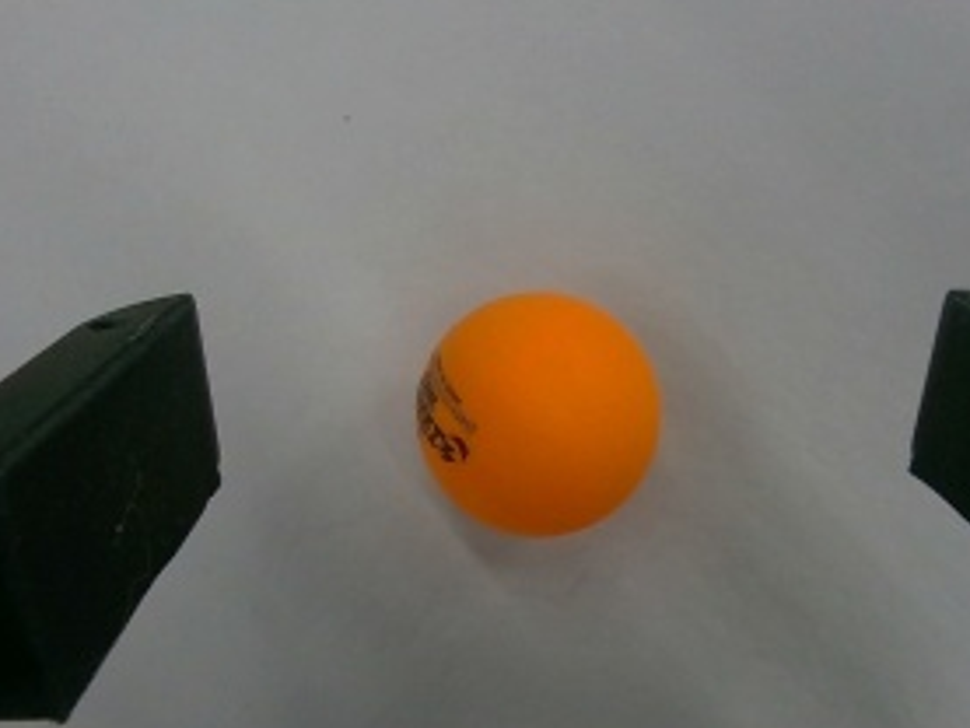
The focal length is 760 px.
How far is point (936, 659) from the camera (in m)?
0.140
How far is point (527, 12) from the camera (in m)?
0.157
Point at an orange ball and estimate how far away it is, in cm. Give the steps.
Pixel: (541, 393)
Edge pixels: (418, 414), (660, 414)
Apparent size = 660 − 418 = 242 px
Actual size ≈ 3.7 cm
Distance from the camera = focal length × actual size / apparent size = 760 × 3.7 / 242 = 11.6 cm
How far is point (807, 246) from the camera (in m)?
0.150
